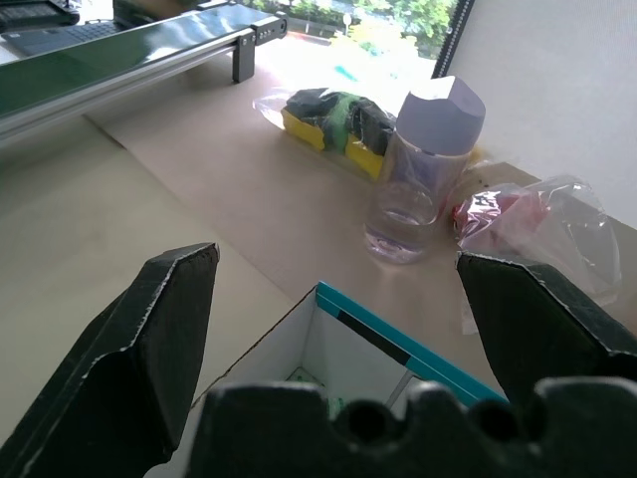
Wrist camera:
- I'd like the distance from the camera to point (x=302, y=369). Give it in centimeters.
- ~23.4 centimeters
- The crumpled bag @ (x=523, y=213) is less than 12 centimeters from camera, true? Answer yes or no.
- no
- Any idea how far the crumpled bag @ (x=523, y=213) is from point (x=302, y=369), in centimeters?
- ~20.7 centimeters
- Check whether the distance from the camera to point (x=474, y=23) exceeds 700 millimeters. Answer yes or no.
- no
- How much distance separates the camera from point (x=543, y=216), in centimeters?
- ~30.7 centimeters
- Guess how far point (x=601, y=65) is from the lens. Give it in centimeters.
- ~43.1 centimeters
